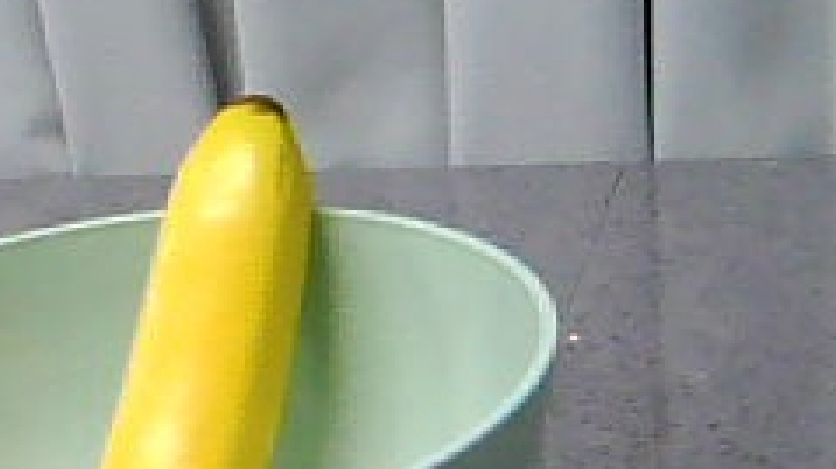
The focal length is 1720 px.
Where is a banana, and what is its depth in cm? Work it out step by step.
Pixel: (215, 334)
Edges: (140, 316), (292, 356)
Span in pixels = √((292 − 140)² + (356 − 316)²) = 157 px
Physical span ≈ 4.0 cm
Depth = focal length × physical span / span in pixels = 1720 × 4.0 / 157 = 43.8 cm
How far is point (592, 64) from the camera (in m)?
0.770
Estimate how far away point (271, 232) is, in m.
0.438
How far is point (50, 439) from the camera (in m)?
0.489
